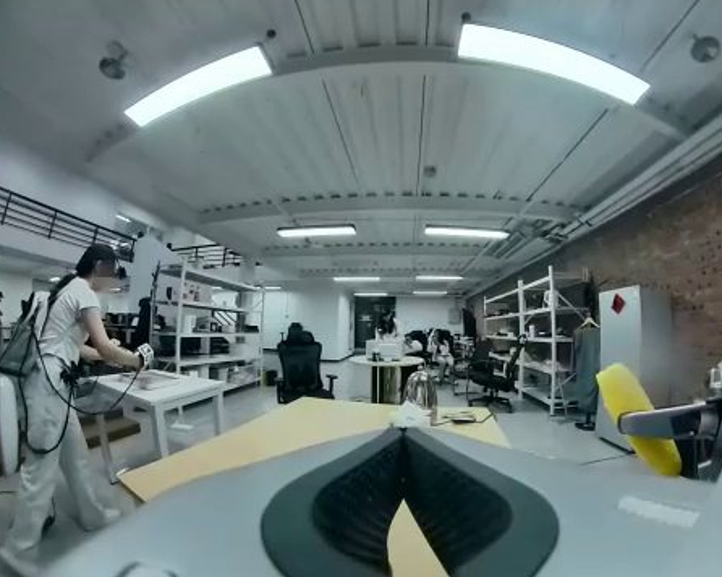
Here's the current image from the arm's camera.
dist the corn cob near x=619, y=388 to the surface at x=204, y=359?
[a] 857 cm
[b] 92 cm
[c] 193 cm
[d] 407 cm
Answer: [d]
Could you estimate how far the corn cob near x=619, y=388 is from the camera?
[a] 17 cm
[b] 25 cm
[c] 12 cm
[d] 8 cm
Answer: [a]
i need the depth for the surface at x=271, y=402
[a] 328 cm
[b] 192 cm
Answer: [a]
